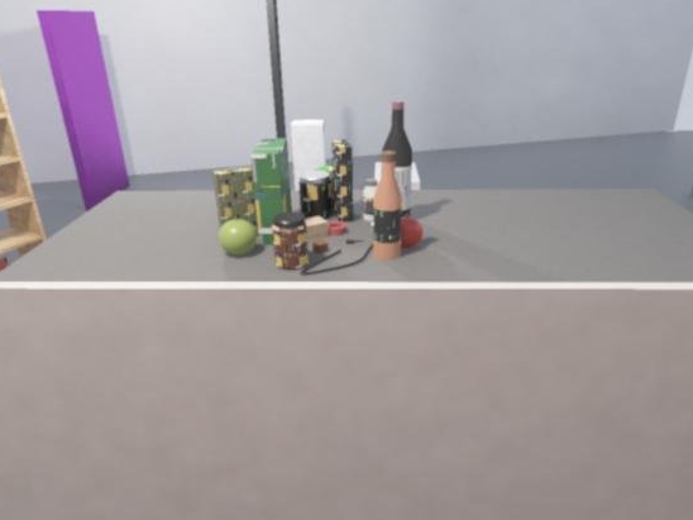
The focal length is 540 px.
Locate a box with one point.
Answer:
(235, 195)

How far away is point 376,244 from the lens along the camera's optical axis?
117.9cm

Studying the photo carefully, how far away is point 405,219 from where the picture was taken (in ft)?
3.993

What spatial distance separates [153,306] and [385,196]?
20.55 inches

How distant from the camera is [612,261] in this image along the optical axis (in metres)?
1.150

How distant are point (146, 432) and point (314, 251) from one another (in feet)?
1.697

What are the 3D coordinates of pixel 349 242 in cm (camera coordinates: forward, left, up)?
(127.1, -0.8, 4.2)

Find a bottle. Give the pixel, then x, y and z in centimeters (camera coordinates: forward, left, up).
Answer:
(387, 210), at (113.2, -8.7, 10.4)

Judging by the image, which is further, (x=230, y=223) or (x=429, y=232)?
(x=429, y=232)

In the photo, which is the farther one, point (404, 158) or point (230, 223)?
point (404, 158)

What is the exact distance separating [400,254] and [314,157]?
4.987ft

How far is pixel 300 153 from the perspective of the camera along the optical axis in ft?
8.559

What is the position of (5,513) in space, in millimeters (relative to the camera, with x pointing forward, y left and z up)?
(1028, 654, -485)

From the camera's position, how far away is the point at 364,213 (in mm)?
1414

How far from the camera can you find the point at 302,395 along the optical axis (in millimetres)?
880

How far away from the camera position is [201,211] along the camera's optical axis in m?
1.504

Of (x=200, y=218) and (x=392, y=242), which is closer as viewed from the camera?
(x=392, y=242)

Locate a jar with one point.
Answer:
[315, 194]

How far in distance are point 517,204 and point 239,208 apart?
77.4cm

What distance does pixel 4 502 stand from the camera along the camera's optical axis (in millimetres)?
1016
